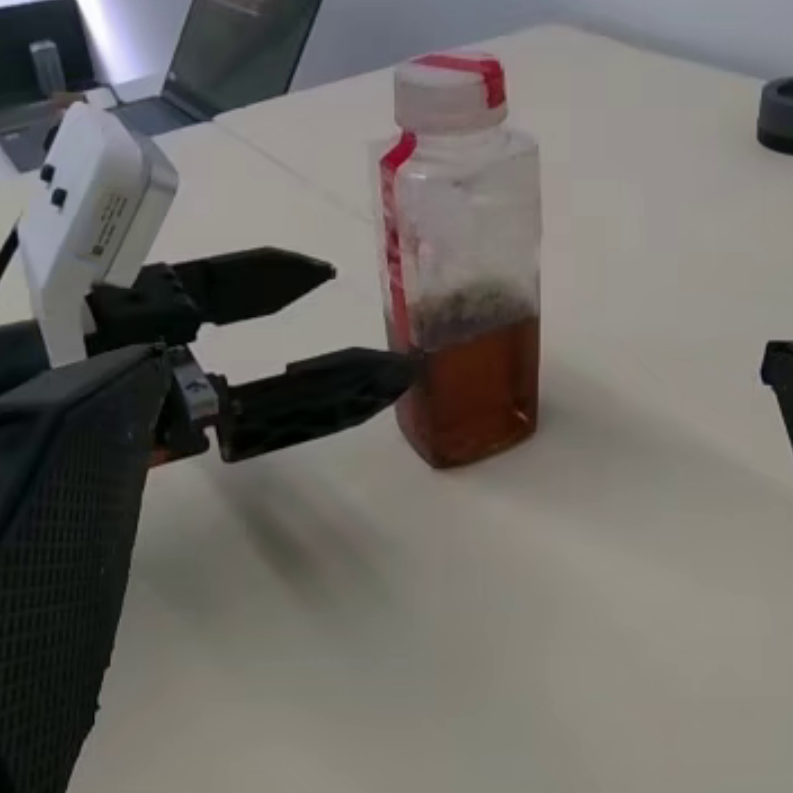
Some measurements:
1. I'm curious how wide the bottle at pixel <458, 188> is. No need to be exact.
About 2 inches.
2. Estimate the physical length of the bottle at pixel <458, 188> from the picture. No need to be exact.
About 6 inches.
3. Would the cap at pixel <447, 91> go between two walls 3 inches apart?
Yes.
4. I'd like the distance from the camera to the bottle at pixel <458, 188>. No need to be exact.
About 12 inches.
